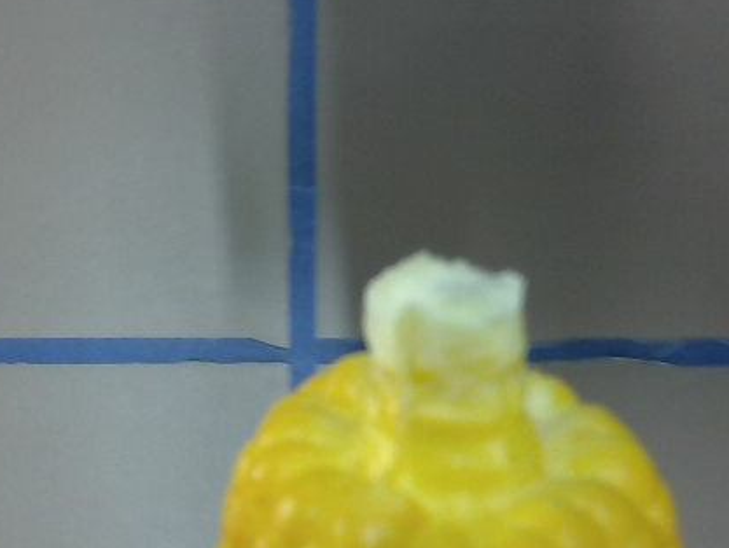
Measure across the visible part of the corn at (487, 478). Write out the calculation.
True size ~ 6.2 cm
Edge pixels: (233, 478), (659, 478)
Size in the image = 659 - 233 = 426 px
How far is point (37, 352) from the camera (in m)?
0.30
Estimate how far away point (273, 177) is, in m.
0.29
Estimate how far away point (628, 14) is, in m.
0.27
